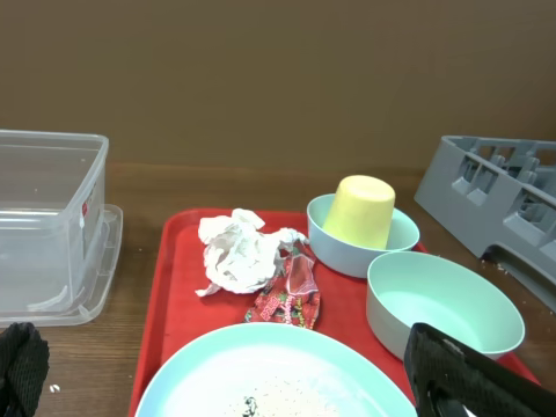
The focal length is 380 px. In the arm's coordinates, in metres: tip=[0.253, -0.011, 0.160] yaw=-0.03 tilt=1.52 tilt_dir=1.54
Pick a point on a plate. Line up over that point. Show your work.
Plate: at (261, 370)
Going straight down, the gripper lands: below the image
Offset right in the image ~ 0.041 m
Offset up in the image ~ 0.122 m
Image right, in the arm's axes = (cos(yaw), sin(yaw)) = (cos(-0.03), sin(-0.03)) = (1.000, -0.030)
Image up, in the arm's axes = (-sin(yaw), cos(yaw)) = (0.030, 1.000)
Move = offset right * image right + offset up * image up = 0.041 * (1.000, -0.030) + 0.122 * (0.030, 1.000) = (0.045, 0.121) m
Goal = tip + move = (0.253, -0.011) + (0.045, 0.121) = (0.298, 0.110) m
Length of the move = sqrt(0.045**2 + 0.121**2) = 0.129 m
Lined up already (within 0.02 m)? 0.129 >= 0.02, so no
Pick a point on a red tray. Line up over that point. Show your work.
Red tray: at (183, 316)
Going straight down, the gripper lands: below the image
Offset right in the image ~ -0.022 m
Offset up in the image ~ 0.179 m
Image right, in the arm's axes = (cos(yaw), sin(yaw)) = (cos(-0.03), sin(-0.03)) = (1.000, -0.030)
Image up, in the arm's axes = (-sin(yaw), cos(yaw)) = (0.030, 1.000)
Move = offset right * image right + offset up * image up = -0.022 * (1.000, -0.030) + 0.179 * (0.030, 1.000) = (-0.017, 0.180) m
Goal = tip + move = (0.253, -0.011) + (-0.017, 0.180) = (0.236, 0.169) m
Length of the move = sqrt((-0.017)**2 + 0.180**2) = 0.181 m
Lined up already (within 0.02 m)? 0.181 >= 0.02, so no
